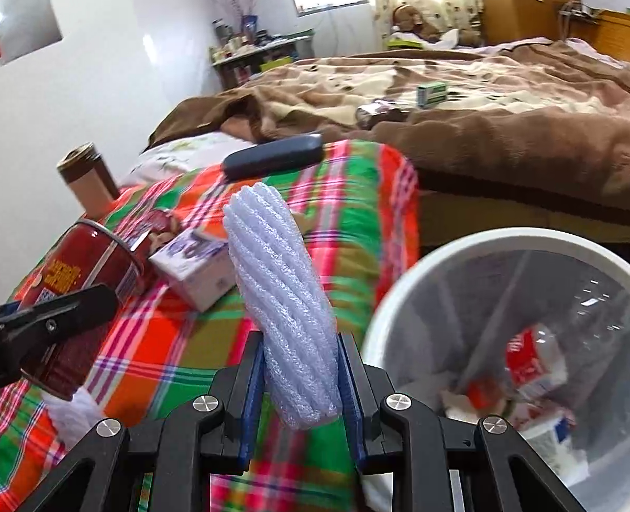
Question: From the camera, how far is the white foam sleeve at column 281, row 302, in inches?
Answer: The white foam sleeve at column 281, row 302 sits about 4.5 inches away.

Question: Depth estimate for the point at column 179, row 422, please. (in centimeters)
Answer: 6.6 centimeters.

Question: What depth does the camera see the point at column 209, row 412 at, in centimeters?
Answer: It's roughly 7.1 centimeters from the lens.

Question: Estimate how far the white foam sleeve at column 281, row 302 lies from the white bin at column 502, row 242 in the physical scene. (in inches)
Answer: approx 7.9 inches

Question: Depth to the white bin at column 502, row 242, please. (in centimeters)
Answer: The depth is 22.7 centimeters.

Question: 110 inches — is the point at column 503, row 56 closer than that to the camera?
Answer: Yes

